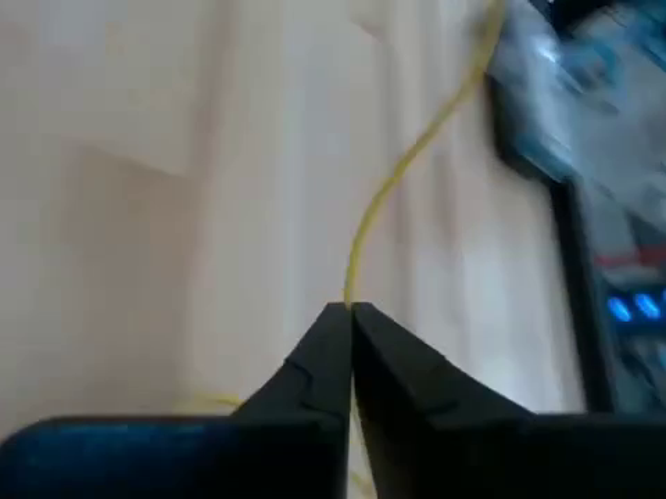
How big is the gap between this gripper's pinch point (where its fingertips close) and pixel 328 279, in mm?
99

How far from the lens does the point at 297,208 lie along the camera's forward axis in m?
0.21

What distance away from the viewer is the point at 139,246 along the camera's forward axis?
0.501 feet

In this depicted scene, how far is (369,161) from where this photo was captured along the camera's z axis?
249 millimetres

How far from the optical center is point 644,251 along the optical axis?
319.4 centimetres

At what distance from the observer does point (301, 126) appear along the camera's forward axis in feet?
0.72

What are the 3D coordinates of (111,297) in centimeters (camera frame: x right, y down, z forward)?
(-7.2, 1.6, 14.2)

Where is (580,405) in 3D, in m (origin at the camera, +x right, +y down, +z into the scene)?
(0.183, 0.116, 0.343)

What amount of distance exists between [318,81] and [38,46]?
0.433 ft

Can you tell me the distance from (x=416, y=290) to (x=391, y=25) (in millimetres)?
178

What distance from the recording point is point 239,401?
0.16 m

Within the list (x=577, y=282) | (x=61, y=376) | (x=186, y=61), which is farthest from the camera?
(x=577, y=282)

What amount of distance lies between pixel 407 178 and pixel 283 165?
91 millimetres

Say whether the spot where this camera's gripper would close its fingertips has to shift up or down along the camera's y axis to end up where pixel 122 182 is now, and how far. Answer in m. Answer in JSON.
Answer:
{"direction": "up", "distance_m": 0.042}

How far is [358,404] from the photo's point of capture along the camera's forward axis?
0.09 m

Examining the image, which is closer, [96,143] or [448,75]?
[96,143]

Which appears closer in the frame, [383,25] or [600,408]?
[383,25]

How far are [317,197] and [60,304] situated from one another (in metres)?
0.12

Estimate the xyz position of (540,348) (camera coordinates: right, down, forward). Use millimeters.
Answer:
(145, 70, 324)

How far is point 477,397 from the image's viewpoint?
63mm

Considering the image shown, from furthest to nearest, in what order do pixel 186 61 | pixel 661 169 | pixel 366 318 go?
1. pixel 661 169
2. pixel 186 61
3. pixel 366 318

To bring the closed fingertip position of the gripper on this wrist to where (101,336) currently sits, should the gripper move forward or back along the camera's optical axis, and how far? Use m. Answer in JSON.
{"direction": "forward", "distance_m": 0.028}

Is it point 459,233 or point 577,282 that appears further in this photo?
point 577,282

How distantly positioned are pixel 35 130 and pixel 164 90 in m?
0.05

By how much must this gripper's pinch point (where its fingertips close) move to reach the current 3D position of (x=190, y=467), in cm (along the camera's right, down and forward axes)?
(-1.4, -0.2, -7.5)

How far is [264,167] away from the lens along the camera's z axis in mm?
199

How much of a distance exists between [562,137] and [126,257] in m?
0.34
